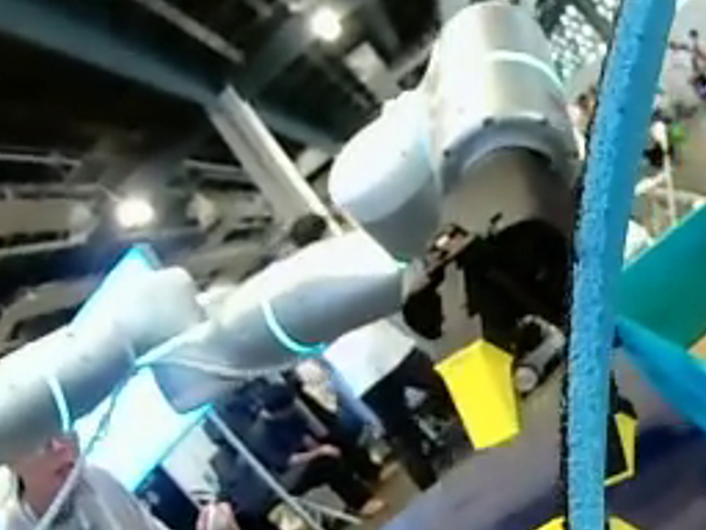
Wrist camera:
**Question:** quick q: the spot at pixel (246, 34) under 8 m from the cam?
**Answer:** Yep.

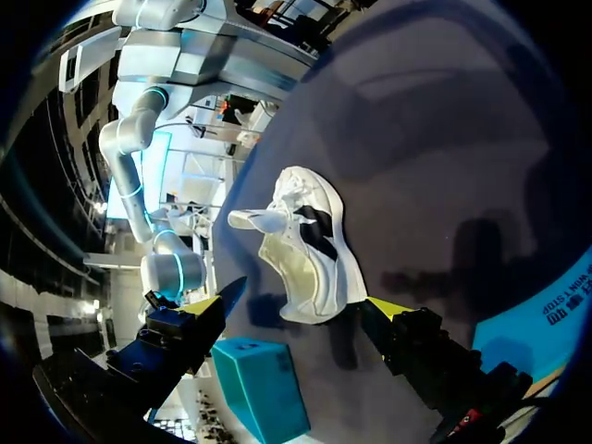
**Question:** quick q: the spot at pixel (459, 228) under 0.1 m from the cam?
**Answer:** Nope.

